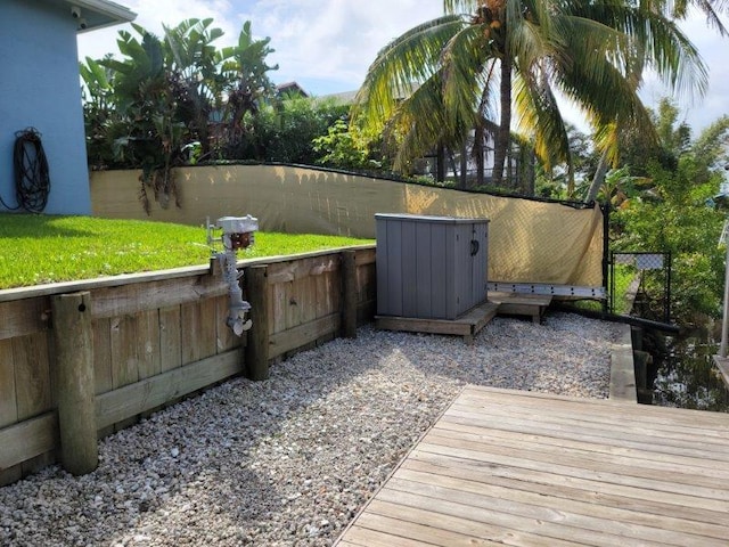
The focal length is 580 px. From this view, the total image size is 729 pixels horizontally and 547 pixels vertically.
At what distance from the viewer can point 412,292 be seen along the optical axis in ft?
20.3

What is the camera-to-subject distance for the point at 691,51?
9750 millimetres

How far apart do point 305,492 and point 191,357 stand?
1443 mm

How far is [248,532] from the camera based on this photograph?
2410 millimetres

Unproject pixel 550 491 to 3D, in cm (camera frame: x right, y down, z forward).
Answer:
(74, 87, 232)

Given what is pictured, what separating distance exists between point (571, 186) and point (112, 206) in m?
9.11

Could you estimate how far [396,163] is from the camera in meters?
10.9

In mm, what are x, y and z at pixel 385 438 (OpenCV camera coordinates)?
(124, 968, 3424)

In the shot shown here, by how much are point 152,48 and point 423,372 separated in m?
11.1

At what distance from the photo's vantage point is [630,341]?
247 inches

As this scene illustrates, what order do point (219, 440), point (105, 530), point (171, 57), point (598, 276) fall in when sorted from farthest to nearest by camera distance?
point (171, 57), point (598, 276), point (219, 440), point (105, 530)

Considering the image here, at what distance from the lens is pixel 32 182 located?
28.6ft

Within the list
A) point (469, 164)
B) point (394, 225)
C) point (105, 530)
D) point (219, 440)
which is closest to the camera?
point (105, 530)

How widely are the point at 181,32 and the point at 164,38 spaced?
45 cm

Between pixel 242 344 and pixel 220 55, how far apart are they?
12.6 metres

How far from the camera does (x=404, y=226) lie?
6.09 meters

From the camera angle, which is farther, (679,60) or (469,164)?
(469,164)

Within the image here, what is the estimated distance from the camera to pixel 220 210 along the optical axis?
35.3 ft

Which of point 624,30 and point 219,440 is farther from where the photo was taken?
point 624,30

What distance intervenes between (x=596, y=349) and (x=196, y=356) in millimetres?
4055

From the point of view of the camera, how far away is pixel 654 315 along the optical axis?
9.53 meters

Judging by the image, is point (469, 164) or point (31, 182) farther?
point (469, 164)

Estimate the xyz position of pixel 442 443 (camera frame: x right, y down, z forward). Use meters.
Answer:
(0.38, 0.83, 2.82)
